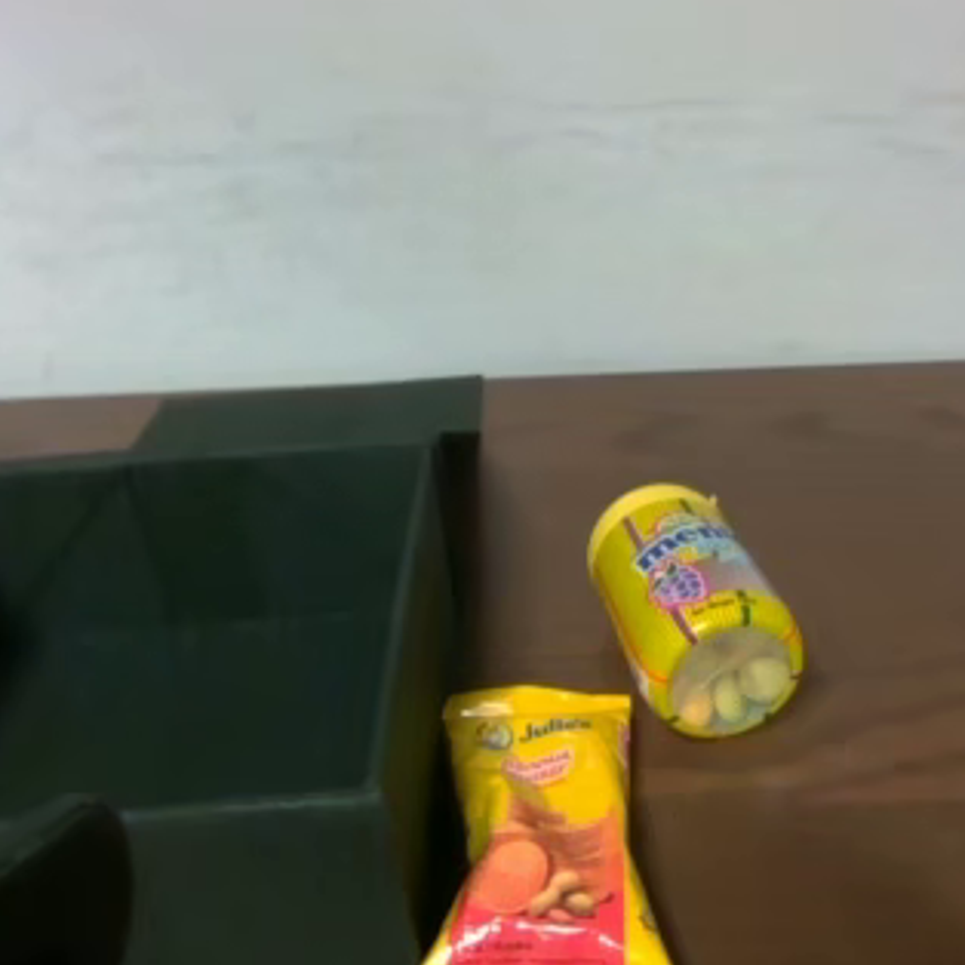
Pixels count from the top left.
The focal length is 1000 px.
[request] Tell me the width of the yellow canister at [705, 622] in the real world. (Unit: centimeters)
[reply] 5.1 cm
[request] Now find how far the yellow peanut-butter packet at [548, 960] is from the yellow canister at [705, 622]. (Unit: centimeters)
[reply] 11.0 cm
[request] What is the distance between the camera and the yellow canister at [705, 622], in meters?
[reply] 0.312 m
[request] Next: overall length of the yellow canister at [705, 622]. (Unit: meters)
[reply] 0.095 m
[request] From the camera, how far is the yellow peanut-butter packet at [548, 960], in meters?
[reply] 0.249 m
